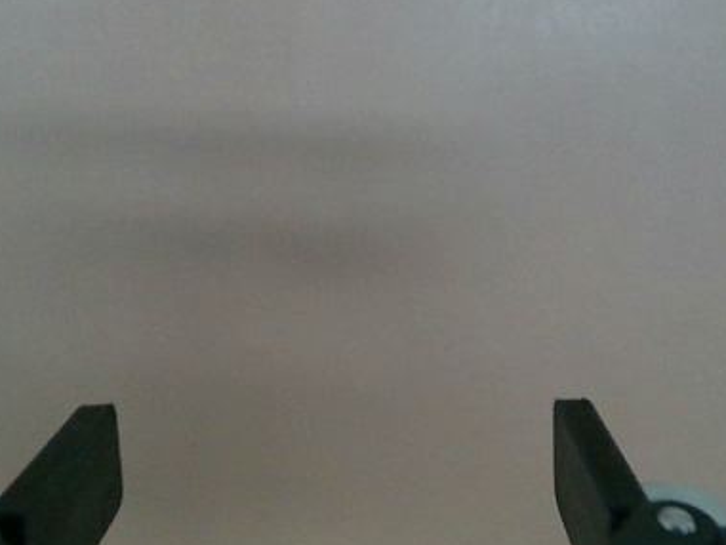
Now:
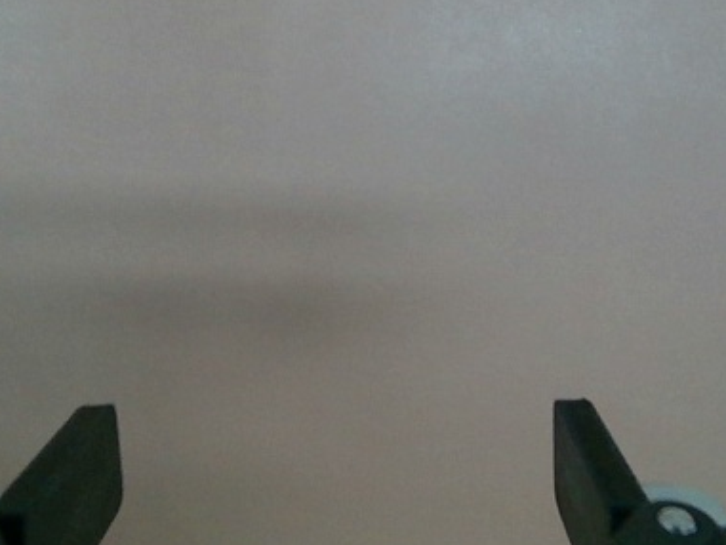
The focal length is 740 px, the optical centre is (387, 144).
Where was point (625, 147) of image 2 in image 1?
[654, 139]
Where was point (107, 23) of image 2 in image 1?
[146, 11]
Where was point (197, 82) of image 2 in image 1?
[233, 70]
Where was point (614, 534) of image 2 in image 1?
on the gripper
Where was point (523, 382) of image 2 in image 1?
[546, 363]
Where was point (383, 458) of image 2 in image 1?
[411, 430]
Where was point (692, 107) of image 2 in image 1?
[723, 100]
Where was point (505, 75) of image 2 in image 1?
[536, 65]
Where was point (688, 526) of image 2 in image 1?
on the gripper
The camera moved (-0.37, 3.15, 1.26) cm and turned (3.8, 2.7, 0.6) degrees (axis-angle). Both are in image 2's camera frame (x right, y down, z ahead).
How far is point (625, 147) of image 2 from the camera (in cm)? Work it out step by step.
In image 1: (654, 139)
Lens distortion: small
With the camera's turn undone = (654, 139) rotated by (-3.8, -2.7, -0.6) degrees = (616, 185)
Parallax in y = 185 - 147 = 38 px
Pixels from centre = 185 - 144 = 41 px
Depth = (focal length * move down - pixels from centre * move ahead) / parallax = (740 * 3.15 - 41 * 1.26) / 38 = (2331 - 51.66) / 38 = 2279.34 / 38 = 60.0 cm
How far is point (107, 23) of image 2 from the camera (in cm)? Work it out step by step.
In image 1: (146, 11)
Lens distortion: small
With the camera's turn undone = (146, 11) rotated by (-3.8, -2.7, -0.6) degrees = (108, 62)
Parallax in y = 62 - 23 = 39 px
Pixels from centre = 62 - 144 = -82 px
Depth = (focal length * move down - pixels from centre * move ahead) / parallax = (740 * 3.15 - (-82) * 1.26) / 39 = (2331 - (-103.32)) / 39 = 2434.32 / 39 = 62.4 cm
